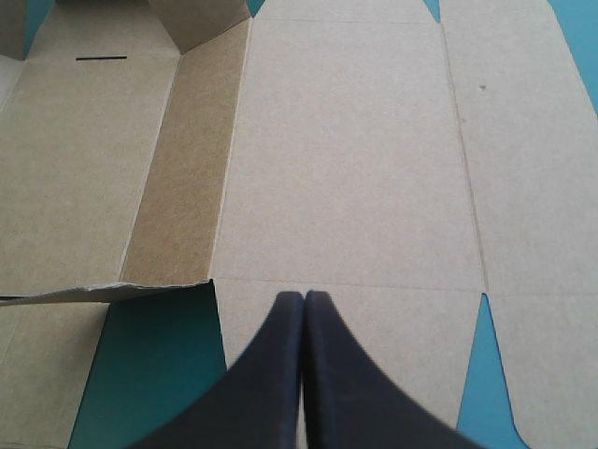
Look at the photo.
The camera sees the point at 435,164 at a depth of 12.1 inches.
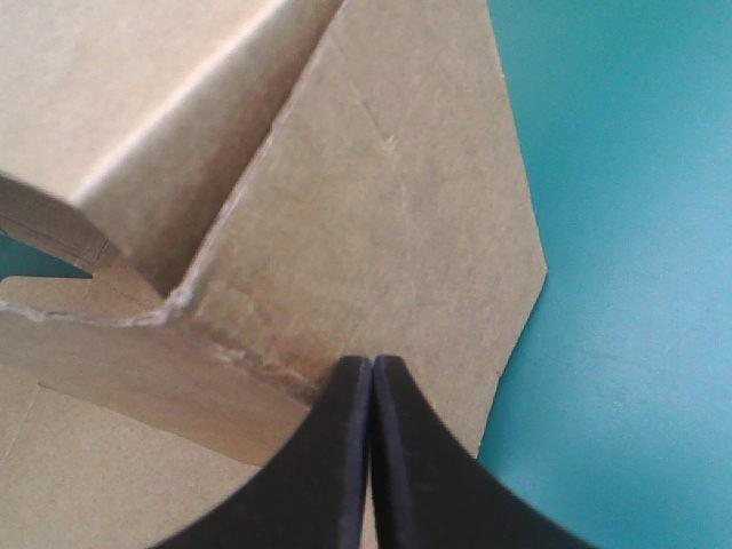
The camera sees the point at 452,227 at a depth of 6.2 inches.
